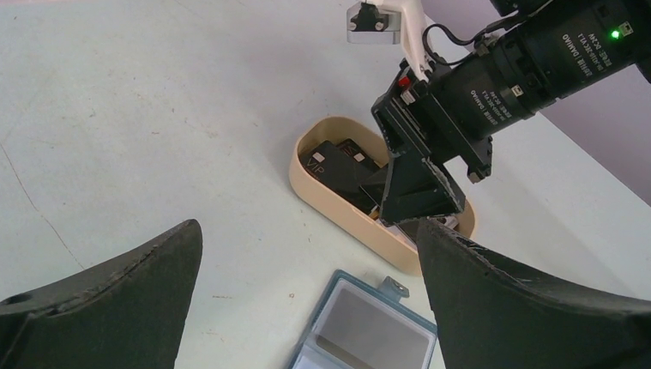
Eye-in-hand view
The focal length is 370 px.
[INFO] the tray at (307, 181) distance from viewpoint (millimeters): 341
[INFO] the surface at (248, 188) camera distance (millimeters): 362
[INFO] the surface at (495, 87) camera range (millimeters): 241
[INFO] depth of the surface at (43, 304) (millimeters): 67
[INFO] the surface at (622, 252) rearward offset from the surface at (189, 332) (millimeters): 191
